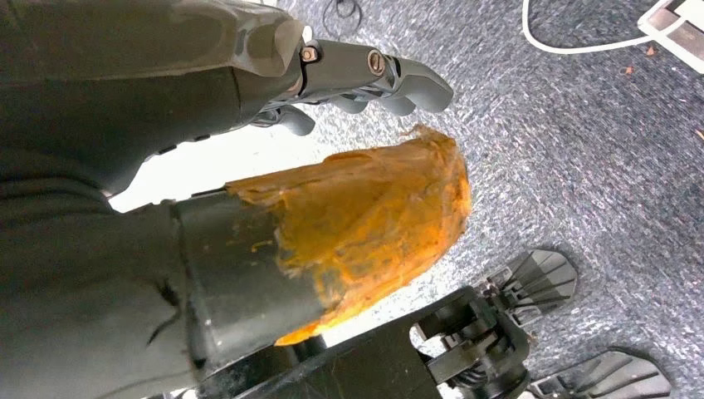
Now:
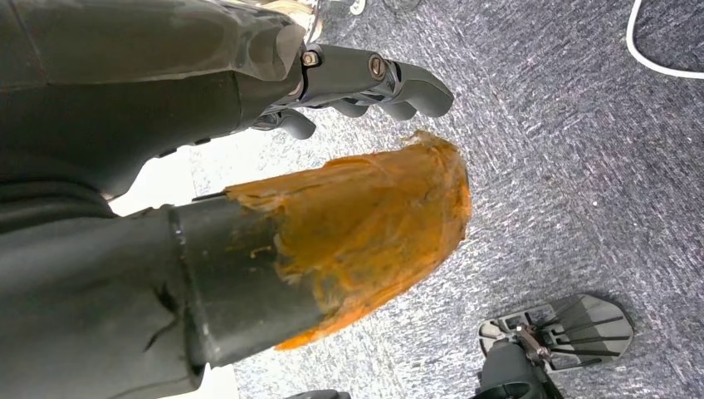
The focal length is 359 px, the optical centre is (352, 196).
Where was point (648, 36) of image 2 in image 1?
[540, 26]
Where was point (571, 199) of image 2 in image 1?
[508, 170]
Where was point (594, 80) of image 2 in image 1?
[506, 67]
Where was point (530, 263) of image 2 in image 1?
[485, 234]
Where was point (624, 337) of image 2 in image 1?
[571, 280]
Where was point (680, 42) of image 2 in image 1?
[563, 27]
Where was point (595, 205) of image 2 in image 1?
[528, 170]
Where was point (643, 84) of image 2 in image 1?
[544, 64]
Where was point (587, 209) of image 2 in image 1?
[522, 175]
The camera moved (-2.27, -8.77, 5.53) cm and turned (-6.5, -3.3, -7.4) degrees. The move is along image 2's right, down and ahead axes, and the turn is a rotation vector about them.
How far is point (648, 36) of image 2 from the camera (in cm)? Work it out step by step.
Match in image 1: (540, 26)
Lens distortion: small
Without the rotation = (540, 26) rotated by (6.5, 3.3, 7.4) degrees = (605, -4)
Parallax in x = 605 - 648 = -43 px
Pixels from centre = 605 - 352 = 253 px
Depth = (focal length * move right - pixels from centre * move ahead) / parallax = (359 * (-2.27) - 253 * 5.53) / (-43) = (-814.93 - 1399.09) / (-43) = -2214.02 / (-43) = 51.5 cm
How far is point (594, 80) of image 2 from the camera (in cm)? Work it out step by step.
Match in image 1: (506, 67)
Lens distortion: small
Without the rotation = (506, 67) rotated by (6.5, 3.3, 7.4) degrees = (559, 39)
Parallax in y = 39 - 80 = -41 px
Pixels from centre = 39 - 196 = -157 px
Depth = (focal length * move down - pixels from centre * move ahead) / parallax = (359 * (-8.77) - (-157) * 5.53) / (-41) = (-3148.43 - (-868.21)) / (-41) = -2280.22 / (-41) = 55.6 cm
